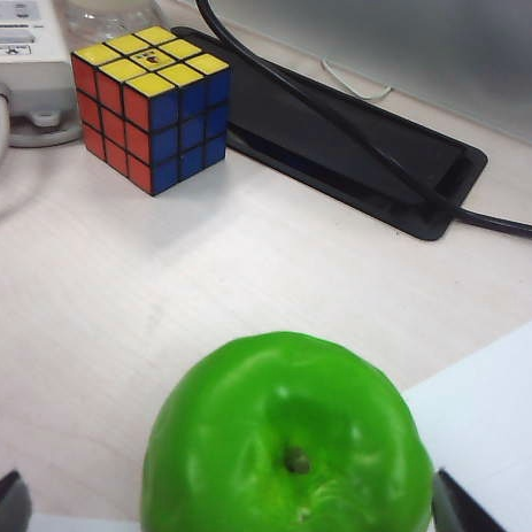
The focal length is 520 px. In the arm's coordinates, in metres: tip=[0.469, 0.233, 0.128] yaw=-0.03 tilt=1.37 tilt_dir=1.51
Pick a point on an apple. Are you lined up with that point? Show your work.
Apple: pixel (290, 460)
Going straight down, the gripper lands at: (220, 530)
Offset right in the image ~ 0.015 m
Offset up in the image ~ 0.016 m
Image right, in the arm's axes = (cos(yaw), sin(yaw)) = (cos(-0.03), sin(-0.03)) = (1.000, -0.030)
Image up, in the arm's axes = (-sin(yaw), cos(yaw)) = (0.030, 1.000)
Move = offset right * image right + offset up * image up = 0.015 * (1.000, -0.030) + 0.016 * (0.030, 1.000) = (0.015, 0.016) m
New position = tip + move = (0.469, 0.233) + (0.015, 0.016) = (0.484, 0.249) m
Length of the move = sqrt(0.015**2 + 0.016**2) = 0.022 m
Lined up (within 0.02 m)? 0.022 >= 0.02, so no
